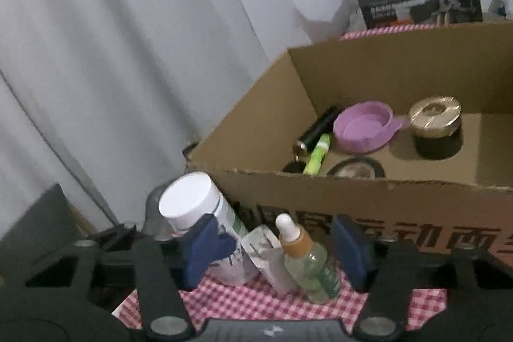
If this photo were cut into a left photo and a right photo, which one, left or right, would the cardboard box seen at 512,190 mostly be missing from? left
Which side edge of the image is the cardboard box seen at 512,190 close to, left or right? right
